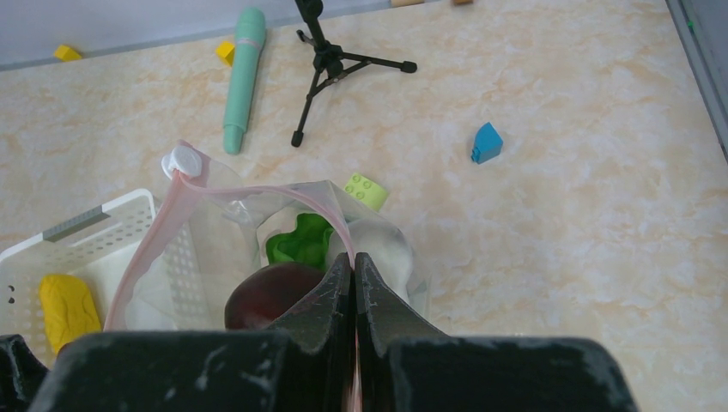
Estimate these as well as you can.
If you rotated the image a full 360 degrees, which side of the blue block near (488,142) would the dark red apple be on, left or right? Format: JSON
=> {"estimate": "left"}
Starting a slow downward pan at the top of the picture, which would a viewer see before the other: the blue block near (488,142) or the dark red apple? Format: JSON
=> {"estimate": "the blue block"}
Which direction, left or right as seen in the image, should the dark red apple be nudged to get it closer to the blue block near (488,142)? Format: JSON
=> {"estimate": "right"}
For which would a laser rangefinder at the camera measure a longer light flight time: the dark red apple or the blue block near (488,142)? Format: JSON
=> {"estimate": "the blue block"}
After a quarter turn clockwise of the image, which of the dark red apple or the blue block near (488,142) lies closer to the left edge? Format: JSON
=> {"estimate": "the dark red apple"}
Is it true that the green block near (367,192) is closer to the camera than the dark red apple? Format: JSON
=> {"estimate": "no"}
